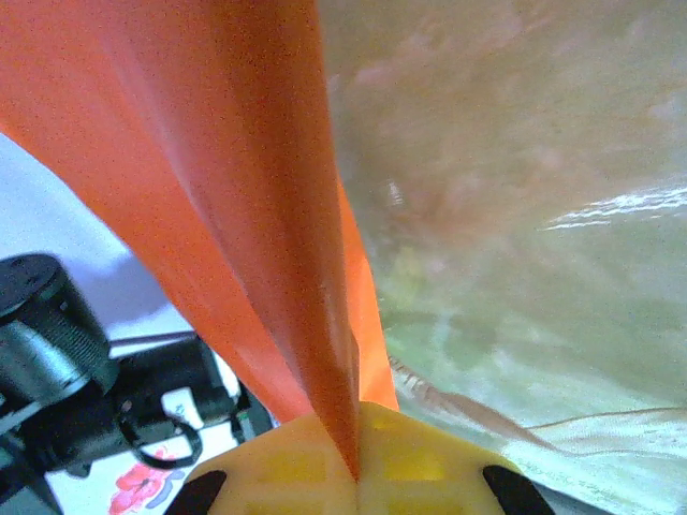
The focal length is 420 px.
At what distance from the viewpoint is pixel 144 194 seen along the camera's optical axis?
0.17 metres

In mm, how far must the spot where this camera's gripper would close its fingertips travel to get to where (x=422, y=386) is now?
203

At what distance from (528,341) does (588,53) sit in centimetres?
12.1

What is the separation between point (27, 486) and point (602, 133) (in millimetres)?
279

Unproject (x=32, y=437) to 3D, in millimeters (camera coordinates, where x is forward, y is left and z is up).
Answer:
(220, 167, -95)

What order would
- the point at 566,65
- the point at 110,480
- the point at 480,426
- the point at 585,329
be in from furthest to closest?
1. the point at 110,480
2. the point at 480,426
3. the point at 585,329
4. the point at 566,65

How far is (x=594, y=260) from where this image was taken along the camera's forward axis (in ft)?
0.45

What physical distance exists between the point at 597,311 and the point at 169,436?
226 mm

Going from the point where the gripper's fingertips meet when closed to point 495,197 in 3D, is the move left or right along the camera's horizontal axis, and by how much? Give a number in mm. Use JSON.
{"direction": "right", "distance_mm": 51}

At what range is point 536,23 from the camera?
0.348 ft

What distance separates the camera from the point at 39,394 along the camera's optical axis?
7.92 inches

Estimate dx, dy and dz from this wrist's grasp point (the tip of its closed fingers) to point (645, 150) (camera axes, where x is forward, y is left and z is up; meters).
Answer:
(0.015, -0.076, 0.065)

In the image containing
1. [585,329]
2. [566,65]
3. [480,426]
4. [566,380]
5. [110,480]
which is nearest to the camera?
[566,65]

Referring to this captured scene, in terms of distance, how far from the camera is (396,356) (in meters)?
0.28

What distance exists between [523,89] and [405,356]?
19.0 centimetres

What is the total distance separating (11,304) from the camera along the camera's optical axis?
18.1 cm

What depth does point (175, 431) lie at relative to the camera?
0.24m

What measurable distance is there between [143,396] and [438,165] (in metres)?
0.20

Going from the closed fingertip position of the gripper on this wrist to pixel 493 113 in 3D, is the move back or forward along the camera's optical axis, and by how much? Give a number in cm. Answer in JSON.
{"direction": "forward", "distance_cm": 3.6}

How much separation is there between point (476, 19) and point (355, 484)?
0.12 m

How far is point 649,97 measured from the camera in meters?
0.10

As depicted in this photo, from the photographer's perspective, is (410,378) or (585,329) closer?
(585,329)

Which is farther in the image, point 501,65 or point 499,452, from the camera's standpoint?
point 499,452

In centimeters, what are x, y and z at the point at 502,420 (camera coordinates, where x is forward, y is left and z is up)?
(24.0, -9.0, -9.4)

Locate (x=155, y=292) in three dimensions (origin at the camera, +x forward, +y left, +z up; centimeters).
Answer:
(68.5, 31.5, -5.6)

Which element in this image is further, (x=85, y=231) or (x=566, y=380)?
(x=85, y=231)

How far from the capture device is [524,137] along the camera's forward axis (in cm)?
12.7
